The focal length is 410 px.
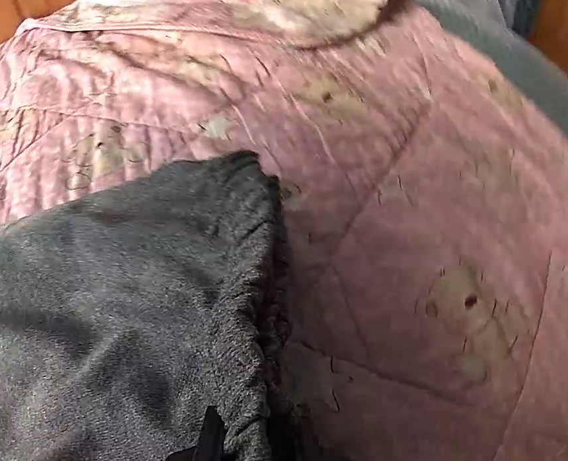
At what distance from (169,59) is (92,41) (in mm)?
142

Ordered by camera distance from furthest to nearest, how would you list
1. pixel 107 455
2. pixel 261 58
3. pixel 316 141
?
pixel 261 58
pixel 316 141
pixel 107 455

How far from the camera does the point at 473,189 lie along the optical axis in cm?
26.3

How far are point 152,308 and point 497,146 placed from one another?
0.286m

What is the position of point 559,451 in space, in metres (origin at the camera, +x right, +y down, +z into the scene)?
(0.152, 0.107, 0.155)

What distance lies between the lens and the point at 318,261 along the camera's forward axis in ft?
0.736

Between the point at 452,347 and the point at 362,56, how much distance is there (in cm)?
29.6

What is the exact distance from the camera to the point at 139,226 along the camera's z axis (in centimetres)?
20.1

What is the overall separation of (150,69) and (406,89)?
9.52 inches

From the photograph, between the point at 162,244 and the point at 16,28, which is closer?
the point at 162,244

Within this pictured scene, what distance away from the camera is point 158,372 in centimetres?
15.1

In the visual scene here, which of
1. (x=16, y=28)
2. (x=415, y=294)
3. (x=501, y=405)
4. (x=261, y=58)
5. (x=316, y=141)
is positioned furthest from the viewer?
(x=16, y=28)

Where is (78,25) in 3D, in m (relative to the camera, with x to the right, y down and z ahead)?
(-0.266, -0.295, 0.449)

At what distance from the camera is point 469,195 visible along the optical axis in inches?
10.24

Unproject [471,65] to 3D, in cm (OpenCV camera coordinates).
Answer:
(20.2, -18.9, 38.2)

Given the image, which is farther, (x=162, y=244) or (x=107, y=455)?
(x=162, y=244)

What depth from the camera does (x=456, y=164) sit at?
0.278 m

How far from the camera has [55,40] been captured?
44.6 centimetres

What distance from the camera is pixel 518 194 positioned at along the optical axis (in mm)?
264

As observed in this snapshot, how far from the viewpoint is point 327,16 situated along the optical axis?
0.416m

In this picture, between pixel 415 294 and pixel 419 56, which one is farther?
pixel 419 56

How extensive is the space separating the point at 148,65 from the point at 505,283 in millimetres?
368

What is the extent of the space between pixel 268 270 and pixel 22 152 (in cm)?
28.3
